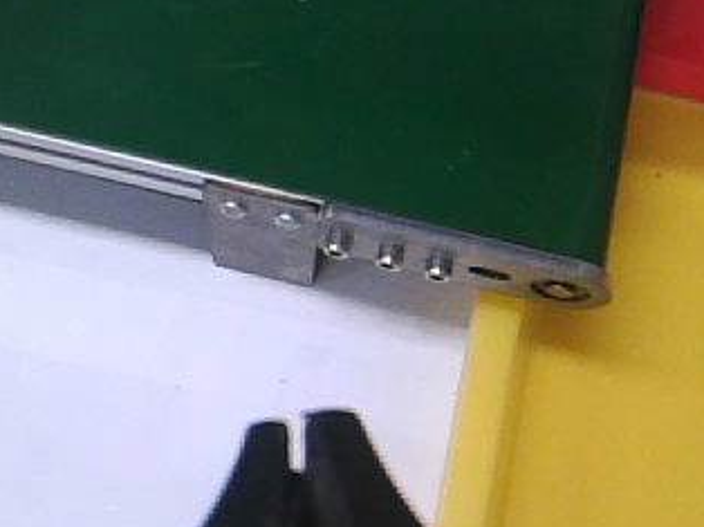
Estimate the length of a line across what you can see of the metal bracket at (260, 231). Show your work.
Real size ≈ 3.3 cm
Endpoints: (207, 220), (314, 244)
Apparent size = sqrt((314 - 207)^2 + (244 - 220)^2) = 110 px
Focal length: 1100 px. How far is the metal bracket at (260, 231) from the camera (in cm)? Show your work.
Distance = focal length * real size / apparent size = 1100 * 3.3 / 110 = 33.0 cm
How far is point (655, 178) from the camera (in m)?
0.375
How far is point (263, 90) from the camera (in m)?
0.308
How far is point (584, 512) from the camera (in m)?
0.335
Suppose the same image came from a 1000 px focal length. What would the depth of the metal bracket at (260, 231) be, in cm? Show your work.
Distance = focal length * real size / apparent size = 1000 * 3.3 / 110 = 30.0 cm
